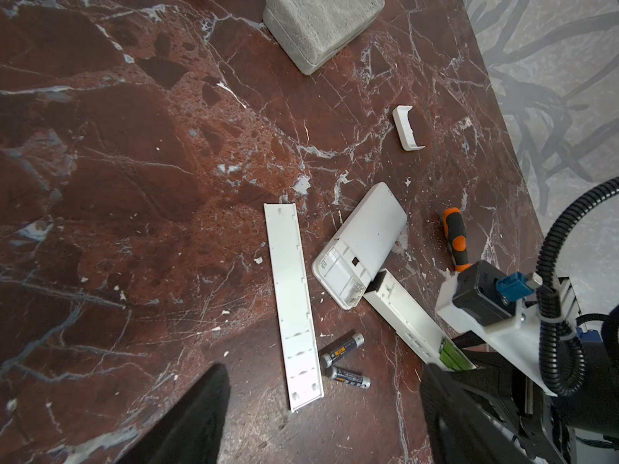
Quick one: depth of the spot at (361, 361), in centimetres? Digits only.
24.0

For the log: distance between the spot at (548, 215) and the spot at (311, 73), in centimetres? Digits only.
63.5

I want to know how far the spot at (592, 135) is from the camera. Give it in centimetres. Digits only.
48.1

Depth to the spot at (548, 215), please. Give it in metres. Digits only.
0.565

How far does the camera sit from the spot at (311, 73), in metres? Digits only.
0.274

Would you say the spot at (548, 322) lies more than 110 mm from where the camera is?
Yes.

